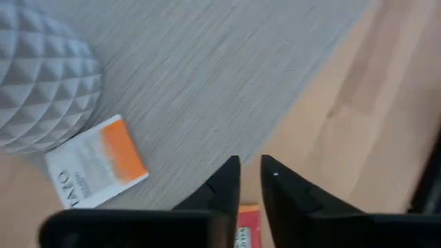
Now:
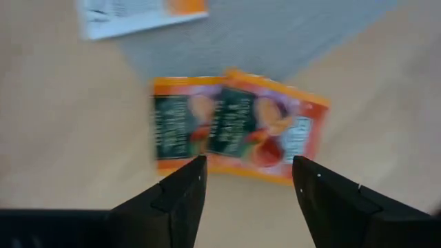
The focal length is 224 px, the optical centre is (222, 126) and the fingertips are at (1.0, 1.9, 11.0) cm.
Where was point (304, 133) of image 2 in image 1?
[245, 241]
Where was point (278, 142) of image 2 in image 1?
out of view
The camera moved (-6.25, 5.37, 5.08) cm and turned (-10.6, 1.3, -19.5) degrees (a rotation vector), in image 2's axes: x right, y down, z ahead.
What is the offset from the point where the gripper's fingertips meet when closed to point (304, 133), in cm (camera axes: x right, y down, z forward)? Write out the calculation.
In image 1: (245, 241)
Lens distortion: small
Without the rotation = (245, 241) rotated by (10.6, -1.3, 19.5) degrees = (208, 193)
Shift in x = 208 − 304 = -96 px
Pixels from centre = 208 − 222 = -14 px
Depth = (focal length × move right − pixels from centre × move ahead) ÷ shift = (224 × (-6.25) − (-14) × 5.08) ÷ (-96) = (-1400 − (-71.12)) ÷ (-96) = -1328.88 ÷ (-96) = 13.8 cm
Right of the camera = (x − centre x) × depth ÷ focal length = (304 − 222) × 13.8 ÷ 224 = 5.1 cm
Down from the camera = (y − centre y) × depth ÷ focal length = (133 − 126) × 13.8 ÷ 224 = 0.4 cm
Offset = (right, down, depth) − fingertips = (5.1, 0.4, 13.8) − (1.0, 1.9, 11.0) = (4.1, -1.5, 2.8) cm
Between the fingers? no
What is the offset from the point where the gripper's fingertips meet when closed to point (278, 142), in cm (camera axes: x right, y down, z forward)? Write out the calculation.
In image 1: out of view, so can't triangulate
Estimated depth ≈ 14.0 cm
Right of the camera = (x − centre x) × depth ÷ focal length = (278 − 222) × 14.0 ÷ 224 = 3.5 cm
Down from the camera = (y − centre y) × depth ÷ focal length = (142 − 126) × 14.0 ÷ 224 = 1.0 cm
Offset = (right, down, depth) − fingertips = (3.5, 1.0, 14.0) − (1.0, 1.9, 11.0) = (2.5, -0.9, 3.0) cm
Between the fingers? no
